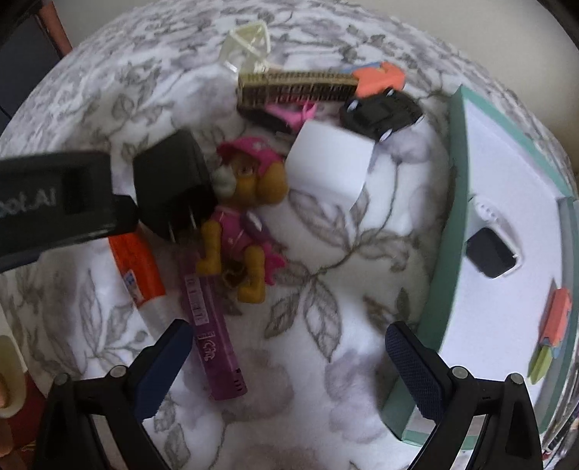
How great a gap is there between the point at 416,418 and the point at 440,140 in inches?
8.37

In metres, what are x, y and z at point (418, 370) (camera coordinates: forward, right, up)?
(0.069, 0.049, -0.050)

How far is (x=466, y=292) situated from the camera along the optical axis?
0.123 meters

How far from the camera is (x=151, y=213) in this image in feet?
0.331

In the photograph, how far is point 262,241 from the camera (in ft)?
0.364

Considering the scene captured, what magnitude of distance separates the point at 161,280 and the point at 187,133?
8.5cm

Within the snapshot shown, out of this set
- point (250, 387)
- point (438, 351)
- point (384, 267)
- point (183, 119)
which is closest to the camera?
point (438, 351)

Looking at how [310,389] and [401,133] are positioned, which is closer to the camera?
[310,389]

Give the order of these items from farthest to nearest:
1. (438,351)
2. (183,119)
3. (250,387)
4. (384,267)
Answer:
(183,119) > (384,267) > (250,387) > (438,351)

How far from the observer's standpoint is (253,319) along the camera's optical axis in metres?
0.119

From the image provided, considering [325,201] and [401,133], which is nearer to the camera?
[325,201]

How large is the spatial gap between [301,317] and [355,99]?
142 millimetres

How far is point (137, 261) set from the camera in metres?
0.105

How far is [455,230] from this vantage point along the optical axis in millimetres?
116

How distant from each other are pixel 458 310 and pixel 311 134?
142 mm

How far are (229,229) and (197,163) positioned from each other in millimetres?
39

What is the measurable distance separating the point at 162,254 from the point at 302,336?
0.093 meters

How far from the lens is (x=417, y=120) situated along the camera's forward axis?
0.459 feet

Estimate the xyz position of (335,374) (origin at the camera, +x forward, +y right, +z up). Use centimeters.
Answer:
(11.1, 2.6, -7.5)

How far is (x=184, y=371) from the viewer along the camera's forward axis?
0.108m

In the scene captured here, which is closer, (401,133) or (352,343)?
(352,343)

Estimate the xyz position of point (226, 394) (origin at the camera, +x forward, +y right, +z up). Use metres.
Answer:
(0.098, -0.032, -0.080)

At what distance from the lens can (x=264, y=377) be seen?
0.359ft
